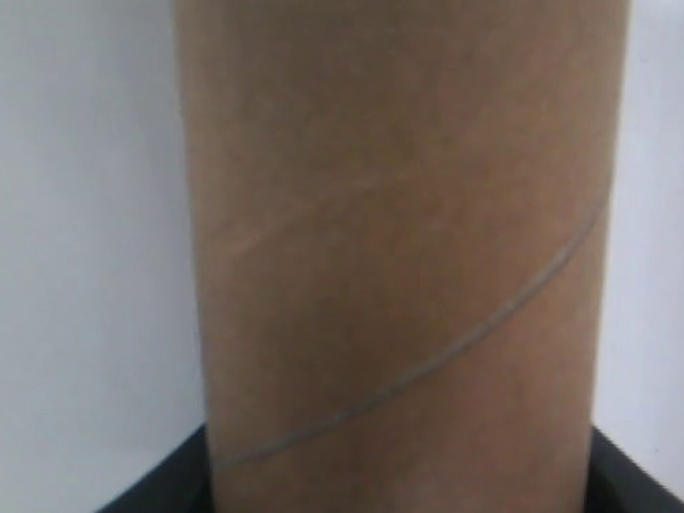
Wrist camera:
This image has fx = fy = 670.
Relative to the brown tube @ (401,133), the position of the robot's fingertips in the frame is lower.
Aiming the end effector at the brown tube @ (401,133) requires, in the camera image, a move up.
